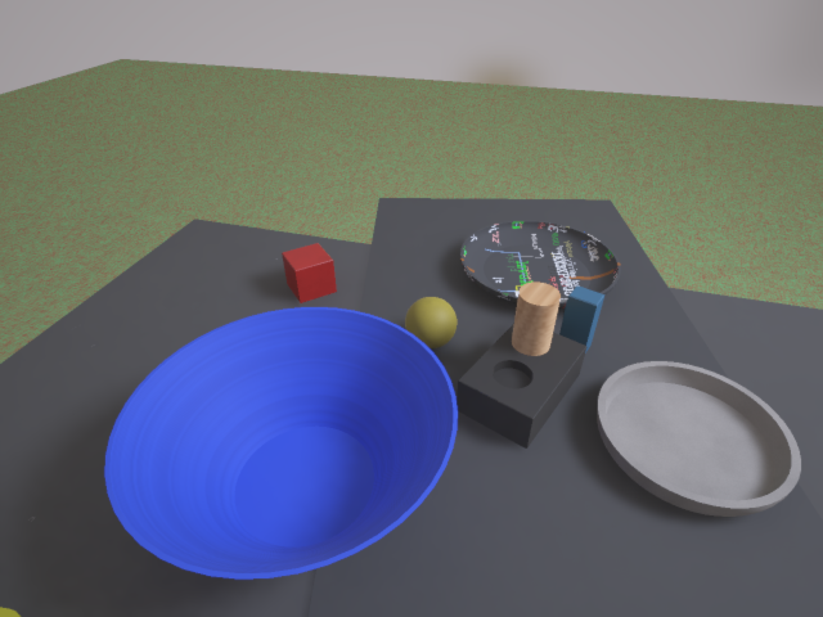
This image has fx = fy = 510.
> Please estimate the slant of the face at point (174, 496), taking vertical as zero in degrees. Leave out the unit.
35
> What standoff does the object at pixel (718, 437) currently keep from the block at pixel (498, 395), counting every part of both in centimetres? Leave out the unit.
2.1
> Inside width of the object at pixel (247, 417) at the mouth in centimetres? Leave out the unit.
16.7
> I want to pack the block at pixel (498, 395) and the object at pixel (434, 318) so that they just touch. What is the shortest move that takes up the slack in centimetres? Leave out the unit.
3.5
